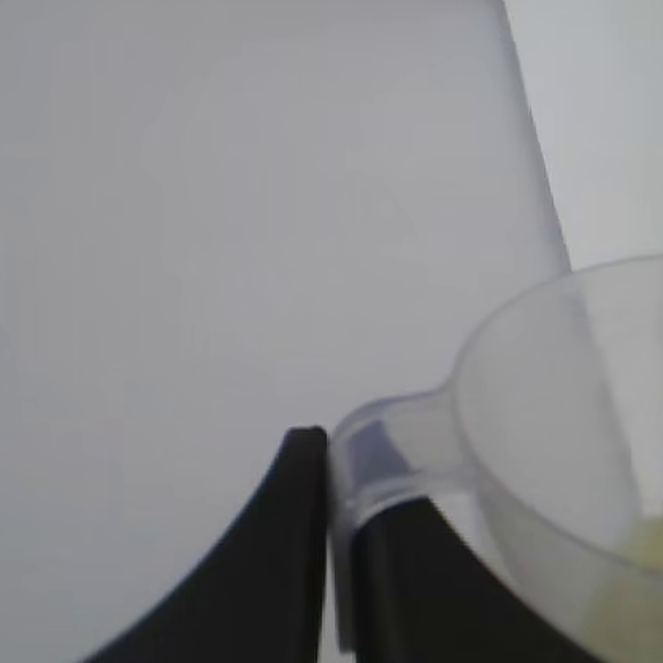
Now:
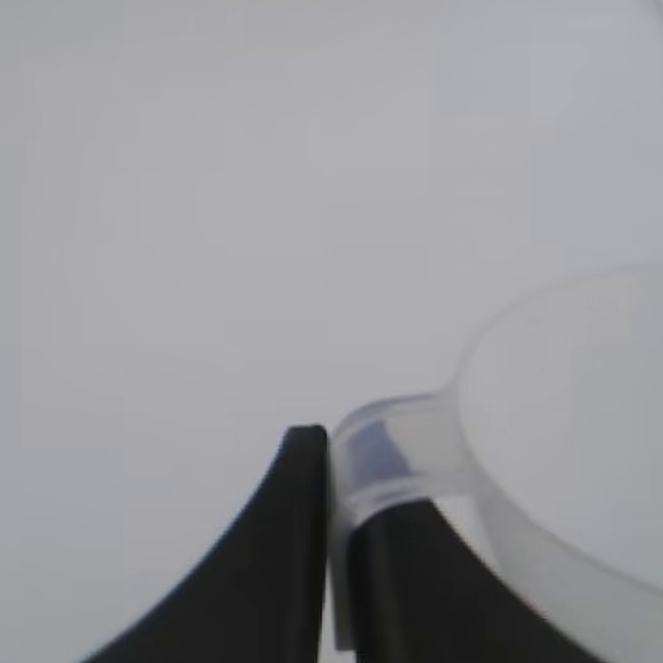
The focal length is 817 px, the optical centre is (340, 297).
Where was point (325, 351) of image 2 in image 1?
[140, 321]
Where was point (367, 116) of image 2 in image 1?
[242, 120]
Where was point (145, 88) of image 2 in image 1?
[30, 22]
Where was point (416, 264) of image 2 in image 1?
[250, 266]
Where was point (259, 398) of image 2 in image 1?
[60, 348]
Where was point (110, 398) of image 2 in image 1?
out of view
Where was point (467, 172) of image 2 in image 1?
[319, 198]
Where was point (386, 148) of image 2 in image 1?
[251, 154]
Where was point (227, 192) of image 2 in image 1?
[86, 146]
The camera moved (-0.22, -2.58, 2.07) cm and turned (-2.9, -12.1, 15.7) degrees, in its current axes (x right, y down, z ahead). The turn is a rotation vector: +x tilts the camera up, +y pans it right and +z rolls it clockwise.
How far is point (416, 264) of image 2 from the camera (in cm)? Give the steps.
Same point in image 1: (250, 266)
Lens distortion: small
With the camera's turn undone = (250, 266) rotated by (2.9, 12.1, -15.7) degrees = (410, 227)
Parallax in y = 227 - 264 = -37 px
Pixels from centre = 227 - 297 = -70 px
Depth = (focal length * move down - pixels from centre * move ahead) / parallax = (817 * (-2.58) - (-70) * 2.07) / (-37) = (-2107.86 - (-144.9)) / (-37) = -1962.96 / (-37) = 53.1 cm
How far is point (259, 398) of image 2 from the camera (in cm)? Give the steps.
Same point in image 1: (60, 348)
Lens distortion: small
With the camera's turn undone = (60, 348) rotated by (2.9, 12.1, -15.7) degrees = (258, 353)
Parallax in y = 353 - 398 = -45 px
Pixels from centre = 353 - 297 = 56 px
Depth = (focal length * move down - pixels from centre * move ahead) / parallax = (817 * (-2.58) - 56 * 2.07) / (-45) = (-2107.86 - 115.92) / (-45) = -2223.78 / (-45) = 49.4 cm
